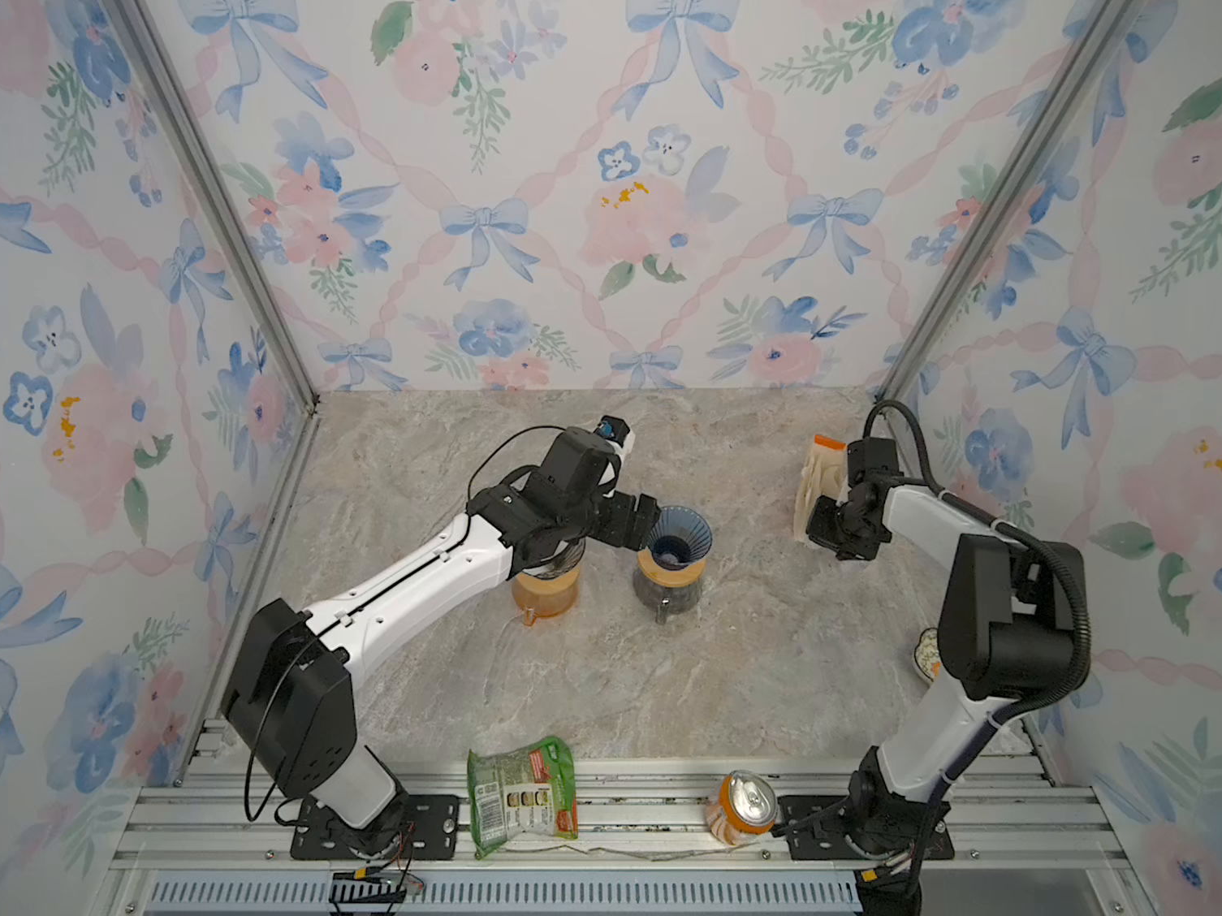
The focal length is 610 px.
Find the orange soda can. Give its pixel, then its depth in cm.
(742, 794), 68.2 cm
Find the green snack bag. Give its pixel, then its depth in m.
(526, 791), 0.751 m
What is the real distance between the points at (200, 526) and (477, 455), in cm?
45.5
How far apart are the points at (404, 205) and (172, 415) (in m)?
0.463
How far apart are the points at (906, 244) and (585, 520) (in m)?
0.776
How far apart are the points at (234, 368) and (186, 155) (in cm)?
31.9
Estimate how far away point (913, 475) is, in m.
1.171
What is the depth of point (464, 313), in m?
1.118
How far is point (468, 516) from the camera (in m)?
0.562
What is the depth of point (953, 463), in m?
1.073
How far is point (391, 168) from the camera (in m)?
0.916
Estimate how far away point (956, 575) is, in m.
0.547
